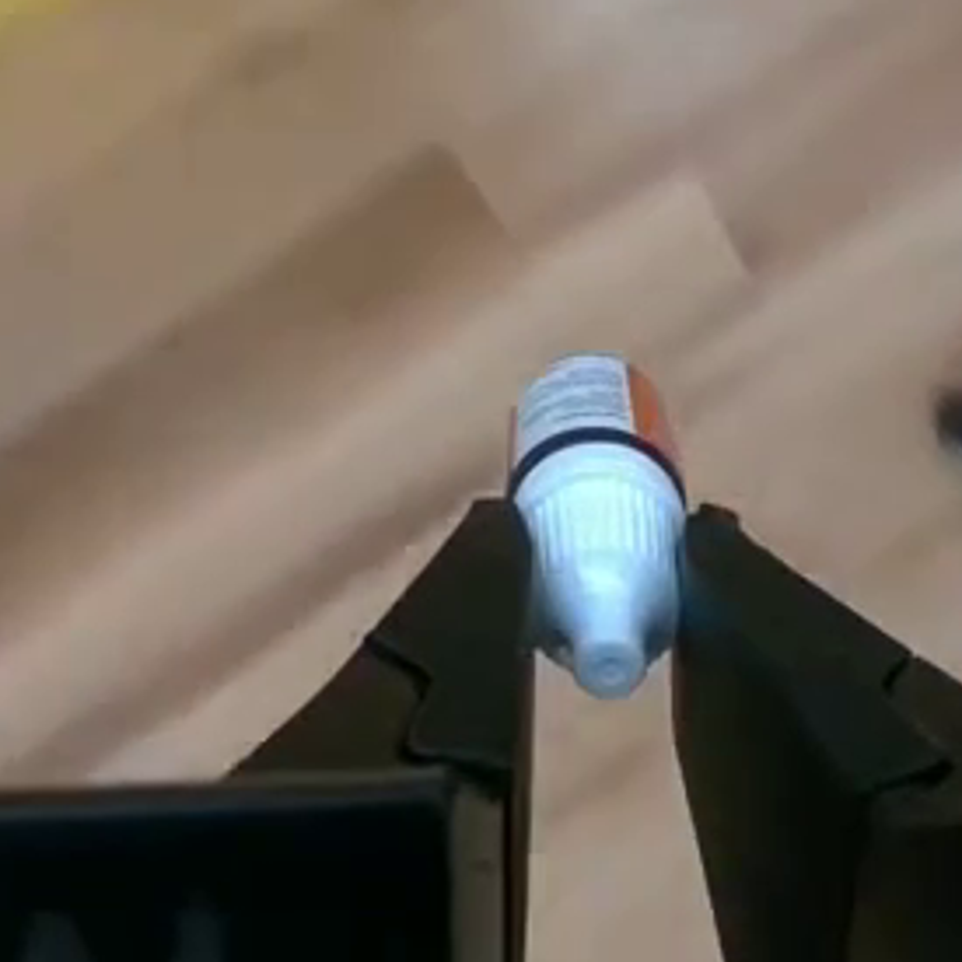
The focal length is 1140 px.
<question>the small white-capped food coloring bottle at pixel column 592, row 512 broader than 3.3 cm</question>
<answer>No.</answer>
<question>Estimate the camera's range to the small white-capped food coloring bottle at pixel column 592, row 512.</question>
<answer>0.100 m.</answer>
